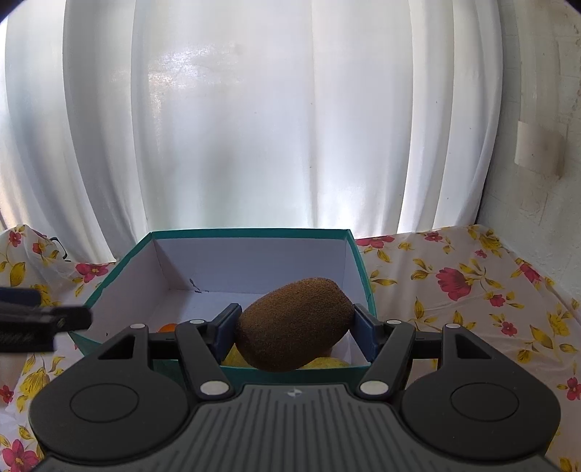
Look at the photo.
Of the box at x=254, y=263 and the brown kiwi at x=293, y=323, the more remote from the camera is the box.
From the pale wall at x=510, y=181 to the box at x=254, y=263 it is 0.546 m.
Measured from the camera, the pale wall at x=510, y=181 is 0.434 m away.
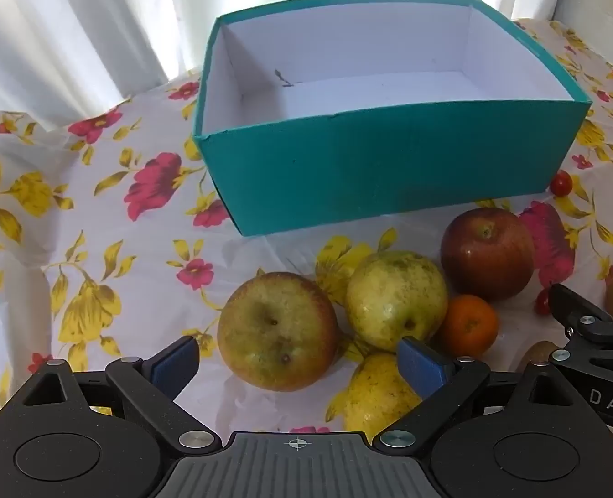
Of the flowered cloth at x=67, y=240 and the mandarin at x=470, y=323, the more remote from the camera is the flowered cloth.
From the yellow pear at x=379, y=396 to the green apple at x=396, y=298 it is 0.052 m.
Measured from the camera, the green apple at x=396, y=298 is 0.174 m away.
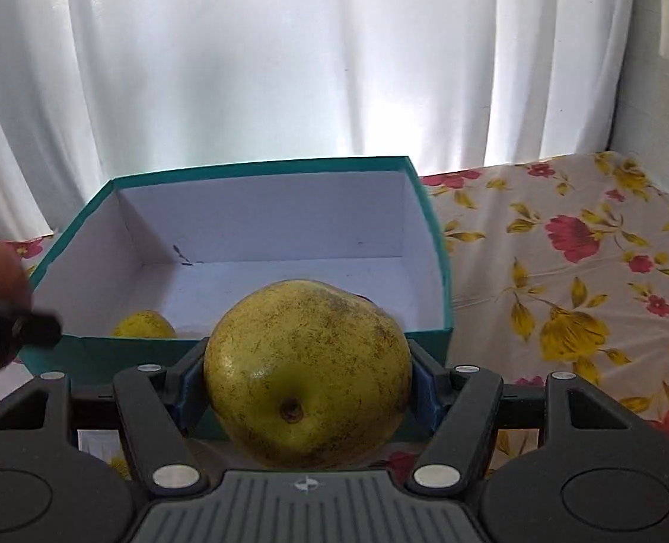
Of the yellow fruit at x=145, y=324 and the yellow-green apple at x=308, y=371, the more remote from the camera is the yellow fruit.
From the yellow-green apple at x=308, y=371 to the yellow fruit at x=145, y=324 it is 0.241 m.
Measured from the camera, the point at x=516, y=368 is 0.316 m away.
